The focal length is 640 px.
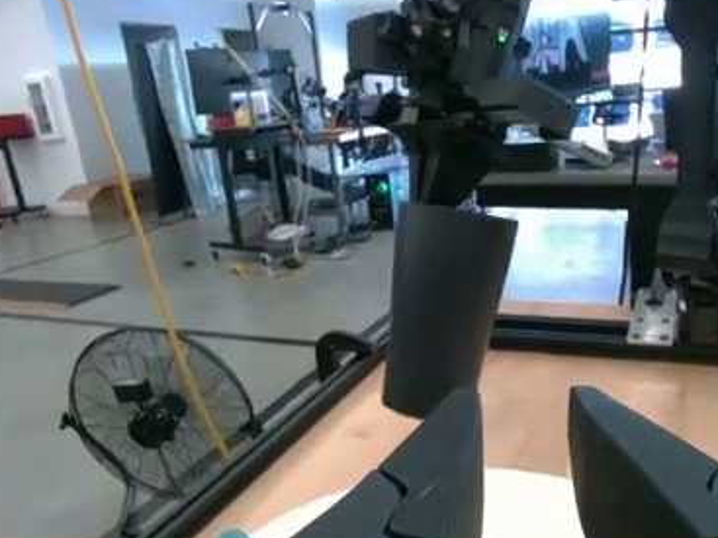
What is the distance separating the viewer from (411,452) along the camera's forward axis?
78mm

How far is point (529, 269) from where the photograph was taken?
3487 millimetres

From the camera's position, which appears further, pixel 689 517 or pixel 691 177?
pixel 691 177

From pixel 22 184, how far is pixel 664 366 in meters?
7.150

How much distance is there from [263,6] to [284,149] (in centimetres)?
150.7

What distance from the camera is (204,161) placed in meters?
5.989

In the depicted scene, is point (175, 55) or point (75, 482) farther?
point (175, 55)

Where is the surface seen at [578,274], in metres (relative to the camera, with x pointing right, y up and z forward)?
(1.181, -0.030, 3.292)

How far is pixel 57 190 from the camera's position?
6768 millimetres

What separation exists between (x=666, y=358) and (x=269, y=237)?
4.717m

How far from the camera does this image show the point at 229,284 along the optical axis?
467.4 centimetres

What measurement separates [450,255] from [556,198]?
0.872 metres

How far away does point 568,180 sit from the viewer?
1.170 m

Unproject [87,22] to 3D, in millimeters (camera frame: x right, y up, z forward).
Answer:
(-2357, 2167, 6124)

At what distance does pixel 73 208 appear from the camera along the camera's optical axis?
22.079 feet

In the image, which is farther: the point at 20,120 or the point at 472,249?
the point at 20,120

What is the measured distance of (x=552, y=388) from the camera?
663 mm

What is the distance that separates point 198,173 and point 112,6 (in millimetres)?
1631

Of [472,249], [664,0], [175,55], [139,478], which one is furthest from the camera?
[175,55]

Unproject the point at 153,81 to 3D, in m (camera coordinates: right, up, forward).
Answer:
(-1.789, 1.662, 6.067)

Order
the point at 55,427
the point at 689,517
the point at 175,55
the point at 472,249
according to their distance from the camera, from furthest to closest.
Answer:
the point at 175,55, the point at 55,427, the point at 472,249, the point at 689,517

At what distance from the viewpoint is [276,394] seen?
9.361 ft

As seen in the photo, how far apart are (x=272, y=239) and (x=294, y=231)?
18.8cm
